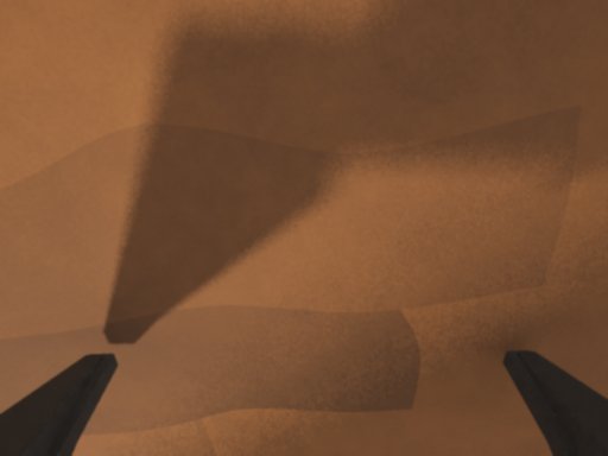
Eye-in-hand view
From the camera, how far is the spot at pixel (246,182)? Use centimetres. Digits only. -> 7.3
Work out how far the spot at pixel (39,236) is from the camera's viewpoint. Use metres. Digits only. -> 0.080
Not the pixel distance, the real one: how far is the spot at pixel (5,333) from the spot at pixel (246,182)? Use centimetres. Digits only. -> 7.9
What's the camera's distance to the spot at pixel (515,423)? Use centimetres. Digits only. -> 11.4
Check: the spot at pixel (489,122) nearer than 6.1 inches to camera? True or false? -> True
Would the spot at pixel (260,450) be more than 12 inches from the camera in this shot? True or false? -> False
